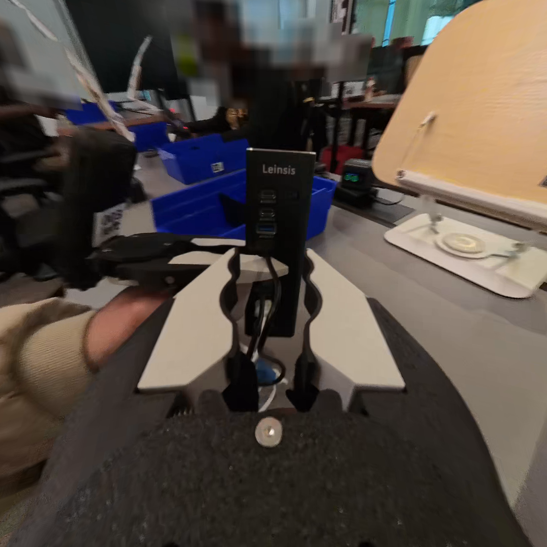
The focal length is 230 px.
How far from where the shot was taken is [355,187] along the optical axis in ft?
1.905

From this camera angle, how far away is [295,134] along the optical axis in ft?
4.113

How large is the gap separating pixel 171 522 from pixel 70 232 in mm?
196

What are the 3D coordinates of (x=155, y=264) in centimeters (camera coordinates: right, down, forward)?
(-8.6, -0.7, 16.8)

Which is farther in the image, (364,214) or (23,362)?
(364,214)

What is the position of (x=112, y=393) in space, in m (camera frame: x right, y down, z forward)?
(-0.042, 0.032, 0.060)

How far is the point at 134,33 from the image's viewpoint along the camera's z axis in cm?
259.0

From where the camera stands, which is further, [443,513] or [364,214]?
[364,214]

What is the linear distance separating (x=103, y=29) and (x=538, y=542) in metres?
4.141

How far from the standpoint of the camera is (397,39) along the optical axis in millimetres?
4622

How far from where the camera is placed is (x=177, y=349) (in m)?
0.072

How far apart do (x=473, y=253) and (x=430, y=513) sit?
482 mm

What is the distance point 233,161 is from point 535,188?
833 millimetres

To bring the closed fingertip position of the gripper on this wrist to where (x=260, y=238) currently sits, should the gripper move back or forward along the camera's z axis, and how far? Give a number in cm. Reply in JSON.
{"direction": "forward", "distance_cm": 3.5}

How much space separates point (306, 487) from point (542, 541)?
265 millimetres

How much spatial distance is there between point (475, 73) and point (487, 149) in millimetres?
108

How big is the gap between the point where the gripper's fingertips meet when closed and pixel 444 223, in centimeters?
49.1

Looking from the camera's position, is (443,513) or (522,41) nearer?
(443,513)

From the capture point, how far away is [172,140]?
3.625ft

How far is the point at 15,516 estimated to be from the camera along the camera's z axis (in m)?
0.203

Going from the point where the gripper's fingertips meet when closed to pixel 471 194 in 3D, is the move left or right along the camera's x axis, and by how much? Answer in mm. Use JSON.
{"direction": "right", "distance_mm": 249}

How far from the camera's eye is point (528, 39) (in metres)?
0.270

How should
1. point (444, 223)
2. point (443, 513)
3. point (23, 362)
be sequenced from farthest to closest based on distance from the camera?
point (444, 223) → point (23, 362) → point (443, 513)

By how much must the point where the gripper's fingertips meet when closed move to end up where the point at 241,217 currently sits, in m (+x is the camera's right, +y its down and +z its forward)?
(-0.066, -0.102, 0.328)

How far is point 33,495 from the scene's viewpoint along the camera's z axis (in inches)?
8.33

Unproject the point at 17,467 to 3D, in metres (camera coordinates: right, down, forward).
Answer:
(-0.199, 0.151, 0.179)

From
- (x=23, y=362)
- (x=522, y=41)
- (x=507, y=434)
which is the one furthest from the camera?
(x=522, y=41)
